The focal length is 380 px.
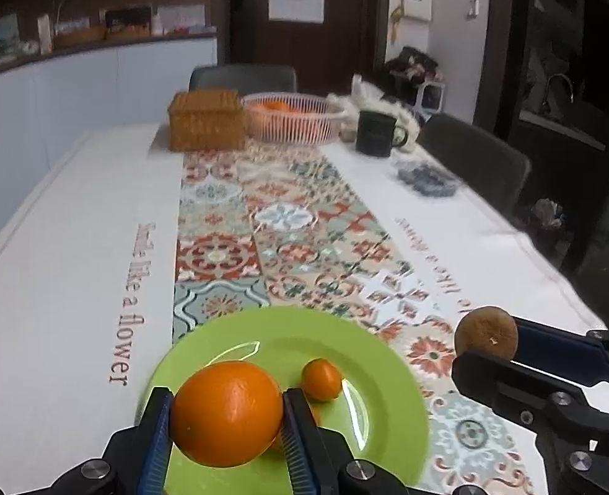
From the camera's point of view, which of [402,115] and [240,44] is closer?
[402,115]

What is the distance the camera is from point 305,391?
0.28 m

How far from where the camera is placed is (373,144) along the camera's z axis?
82.5 centimetres

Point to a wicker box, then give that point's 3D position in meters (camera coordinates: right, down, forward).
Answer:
(205,120), at (-0.191, -0.265, 0.733)

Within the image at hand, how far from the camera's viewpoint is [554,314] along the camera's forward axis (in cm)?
44.2

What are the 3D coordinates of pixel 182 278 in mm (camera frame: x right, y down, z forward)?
(-135, 34, 406)

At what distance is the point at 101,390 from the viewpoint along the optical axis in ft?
0.88

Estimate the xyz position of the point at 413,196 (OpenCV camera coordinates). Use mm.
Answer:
(202, -97, 681)

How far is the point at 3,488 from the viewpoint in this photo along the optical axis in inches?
6.71

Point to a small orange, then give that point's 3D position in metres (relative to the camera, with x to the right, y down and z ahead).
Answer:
(321, 378), at (0.015, 0.098, 0.277)

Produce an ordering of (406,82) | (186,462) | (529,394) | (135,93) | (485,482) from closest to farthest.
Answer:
(529,394) → (186,462) → (485,482) → (135,93) → (406,82)

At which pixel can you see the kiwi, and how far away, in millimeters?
[486,332], 131 millimeters

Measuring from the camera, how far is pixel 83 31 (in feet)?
4.62

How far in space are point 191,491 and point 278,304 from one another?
217 mm

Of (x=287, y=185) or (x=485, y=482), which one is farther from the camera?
(x=287, y=185)

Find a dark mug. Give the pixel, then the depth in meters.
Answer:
[377,132], 0.812 meters

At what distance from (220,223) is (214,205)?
0.06m

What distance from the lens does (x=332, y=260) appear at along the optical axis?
46.9 cm

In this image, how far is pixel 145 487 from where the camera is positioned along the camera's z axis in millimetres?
63

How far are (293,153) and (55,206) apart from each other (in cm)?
48.2

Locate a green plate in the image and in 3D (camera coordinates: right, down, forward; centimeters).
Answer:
(380, 377), at (6.7, 10.6, 30.4)

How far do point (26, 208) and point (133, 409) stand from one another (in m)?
0.48
